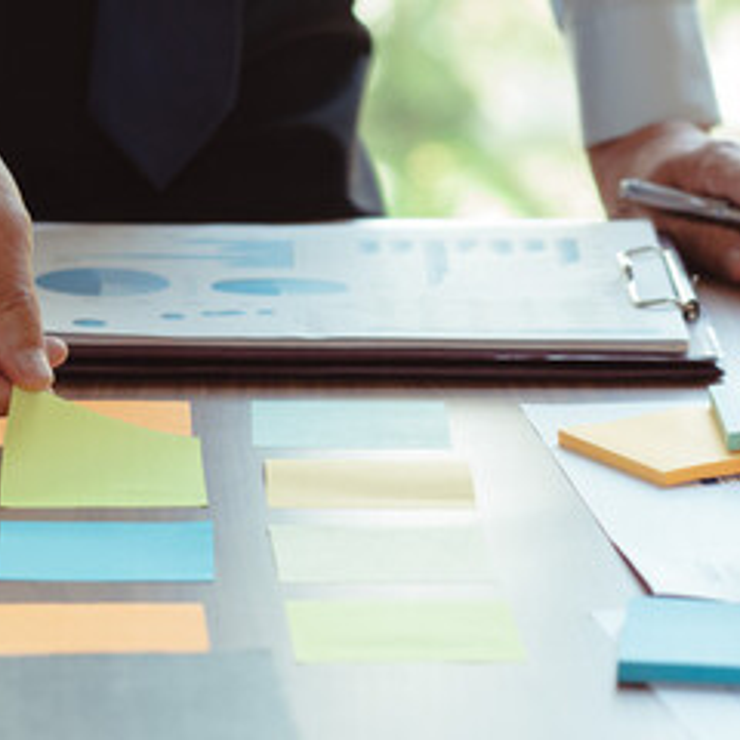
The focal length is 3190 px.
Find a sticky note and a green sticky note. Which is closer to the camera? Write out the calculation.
Sticky note: at (667, 448), depth: about 119.7 cm
Green sticky note: at (405, 633), depth: about 104.6 cm
Compare the depths: 104.6 < 119.7
Answer: green sticky note
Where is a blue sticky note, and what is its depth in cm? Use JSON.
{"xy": [738, 645], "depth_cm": 102.5}
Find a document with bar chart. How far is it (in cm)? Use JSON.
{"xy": [368, 294], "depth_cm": 135.9}
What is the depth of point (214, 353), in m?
1.298
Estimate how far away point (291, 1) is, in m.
1.526
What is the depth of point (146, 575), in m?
1.086
